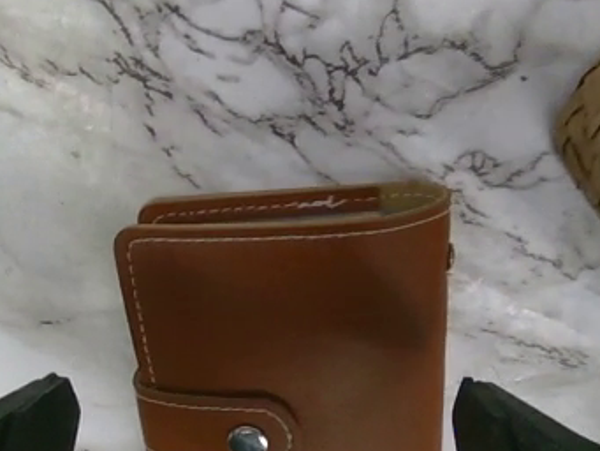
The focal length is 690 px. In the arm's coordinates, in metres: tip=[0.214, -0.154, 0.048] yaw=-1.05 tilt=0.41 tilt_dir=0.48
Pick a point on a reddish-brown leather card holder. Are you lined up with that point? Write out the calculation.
Reddish-brown leather card holder: at (285, 309)
Going straight down, the gripper lands at: (264, 372)
Error right in the picture ~ 0.005 m
Error up in the picture ~ 0.017 m
Picture right, in the arm's axes = (cos(yaw), sin(yaw)) = (cos(-1.05), sin(-1.05)) = (0.498, -0.867)
Picture up, in the arm's axes = (-sin(yaw), cos(yaw)) = (0.867, 0.498)
Move = error right * picture right + error up * picture up = 0.005 * (0.498, -0.867) + 0.017 * (0.867, 0.498) = (0.017, 0.004) m
Goal = tip + move = (0.214, -0.154) + (0.017, 0.004) = (0.231, -0.150) m
Length of the move = sqrt(0.017**2 + 0.004**2) = 0.017 m
Lined up (within 0.02 m)? 0.017 < 0.02, so yes
